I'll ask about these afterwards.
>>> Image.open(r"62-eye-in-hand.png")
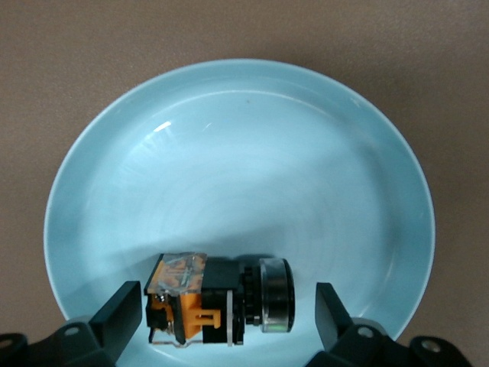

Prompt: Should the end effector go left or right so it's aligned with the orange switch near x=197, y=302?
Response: Left

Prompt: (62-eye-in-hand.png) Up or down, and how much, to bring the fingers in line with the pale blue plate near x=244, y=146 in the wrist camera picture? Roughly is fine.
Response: Up by 0.08 m

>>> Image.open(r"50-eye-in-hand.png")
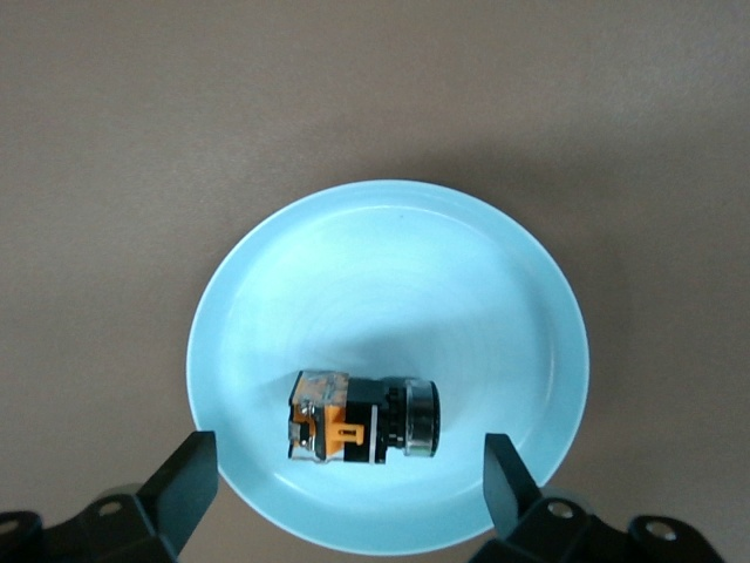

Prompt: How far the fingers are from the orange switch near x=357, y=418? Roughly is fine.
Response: Approx. 0.03 m

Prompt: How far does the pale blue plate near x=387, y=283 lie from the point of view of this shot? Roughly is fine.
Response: Approx. 0.21 m

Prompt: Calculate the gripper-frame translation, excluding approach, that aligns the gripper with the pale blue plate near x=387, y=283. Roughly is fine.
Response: Right by 0.01 m, up by 0.06 m

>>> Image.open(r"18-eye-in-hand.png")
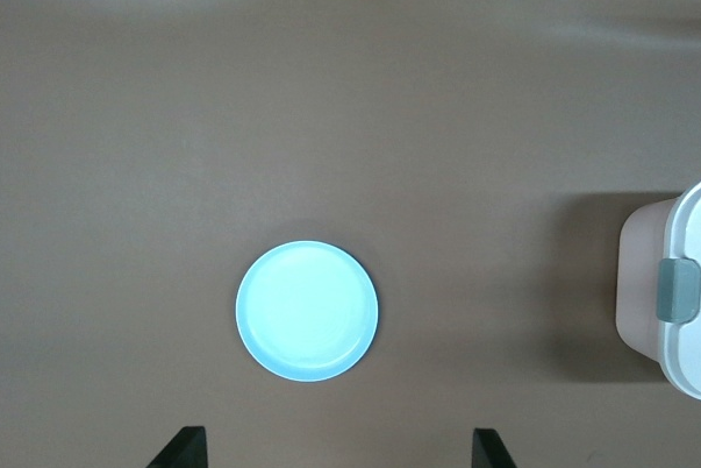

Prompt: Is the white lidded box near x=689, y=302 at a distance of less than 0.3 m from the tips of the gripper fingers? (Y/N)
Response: N

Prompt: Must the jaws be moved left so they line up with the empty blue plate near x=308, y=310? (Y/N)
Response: Y

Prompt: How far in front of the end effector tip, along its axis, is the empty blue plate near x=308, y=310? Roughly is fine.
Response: Approx. 0.44 m

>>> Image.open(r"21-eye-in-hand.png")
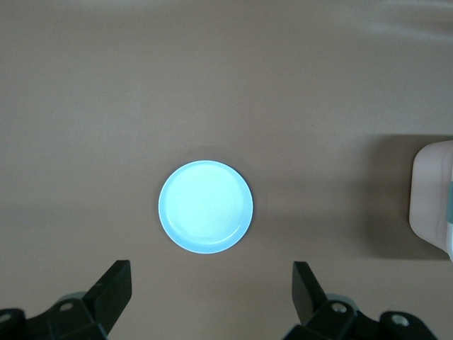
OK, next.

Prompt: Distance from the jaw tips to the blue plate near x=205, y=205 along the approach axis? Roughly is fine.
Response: Approx. 0.39 m

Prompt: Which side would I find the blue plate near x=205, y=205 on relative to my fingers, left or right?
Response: Left

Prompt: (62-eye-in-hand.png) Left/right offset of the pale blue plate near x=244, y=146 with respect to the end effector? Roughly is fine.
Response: Right by 0.01 m

